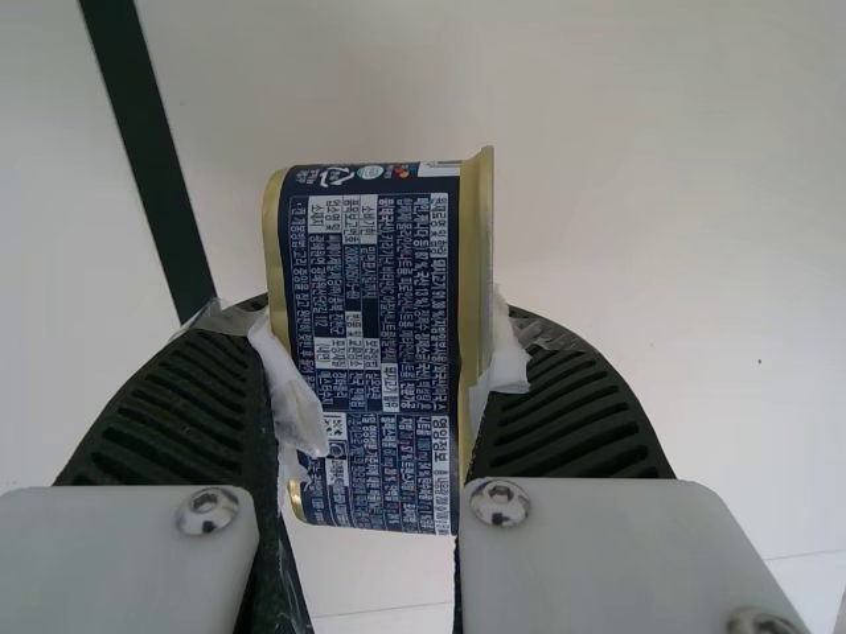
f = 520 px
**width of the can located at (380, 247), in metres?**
I'd say 0.042 m.

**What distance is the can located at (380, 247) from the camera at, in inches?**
I'd estimate 3.9 in.

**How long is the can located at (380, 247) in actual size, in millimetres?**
About 78 mm.

